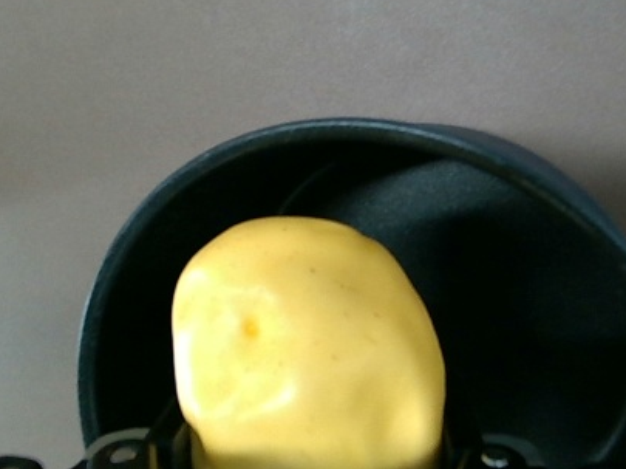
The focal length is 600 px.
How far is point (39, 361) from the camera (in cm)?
29.7
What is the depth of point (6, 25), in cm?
27.6
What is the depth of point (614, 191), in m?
0.201
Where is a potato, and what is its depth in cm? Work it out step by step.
Location: (308, 381)
Endpoints: (176, 384), (445, 384)
Size in the image = 445 - 176 = 269 px
Physical size ≈ 5.5 cm
Distance = focal length * physical size / size in the image = 600 * 5.5 / 269 = 12.3 cm
